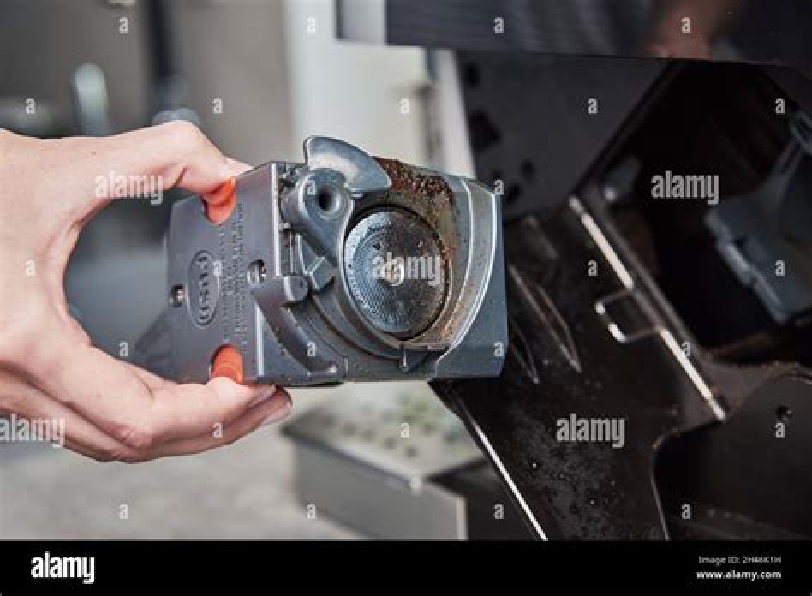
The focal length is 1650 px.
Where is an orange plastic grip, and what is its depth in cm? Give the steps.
Position in the image: (221, 202)
Edges: (211, 221), (233, 178)
Apparent size = √((233 - 211)² + (221 - 178)²) = 48 px
True size ≈ 1.7 cm
Depth = focal length · true size / apparent size = 1650 · 1.7 / 48 = 58.4 cm
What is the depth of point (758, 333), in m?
0.71
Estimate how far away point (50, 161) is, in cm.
57.2
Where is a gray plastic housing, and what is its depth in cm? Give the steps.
Position in the image: (305, 274)
Edges: (168, 281), (501, 271)
Apparent size = √((501 - 168)² + (281 - 271)²) = 333 px
True size ≈ 11.4 cm
Depth = focal length · true size / apparent size = 1650 · 11.4 / 333 = 56.5 cm
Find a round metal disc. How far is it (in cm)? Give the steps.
Position in the image: (396, 271)
Edges: (381, 211), (411, 336)
Apparent size = √((411 - 381)² + (336 - 211)²) = 129 px
True size ≈ 4.5 cm
Depth = focal length · true size / apparent size = 1650 · 4.5 / 129 = 57.6 cm
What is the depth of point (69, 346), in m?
0.55
